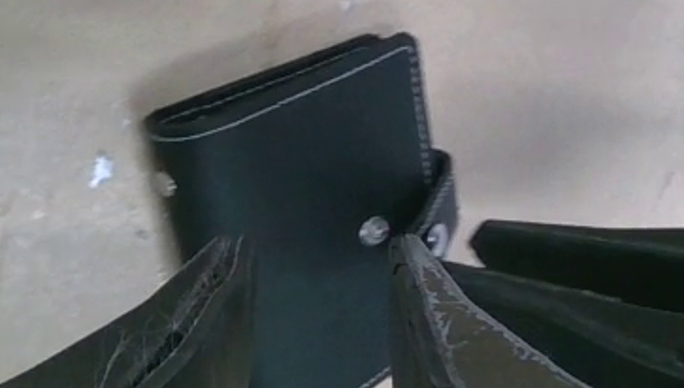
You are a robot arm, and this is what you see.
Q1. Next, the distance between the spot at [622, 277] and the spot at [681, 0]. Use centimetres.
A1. 16

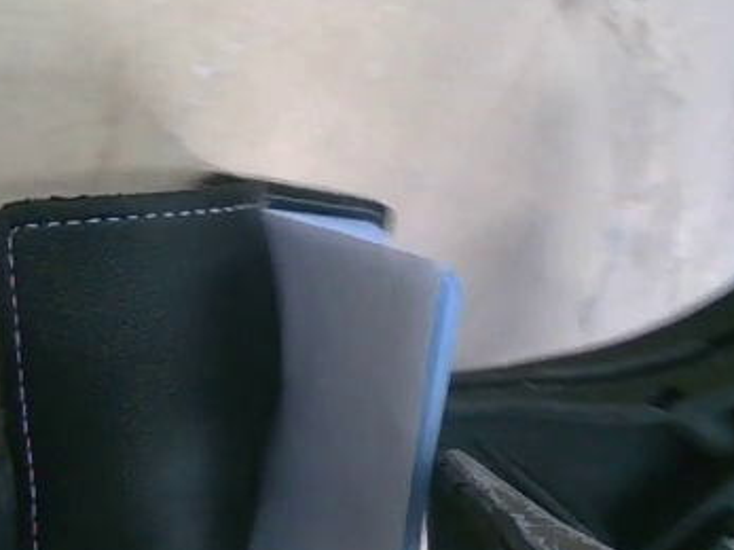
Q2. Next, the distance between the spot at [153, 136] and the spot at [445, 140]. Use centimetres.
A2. 12

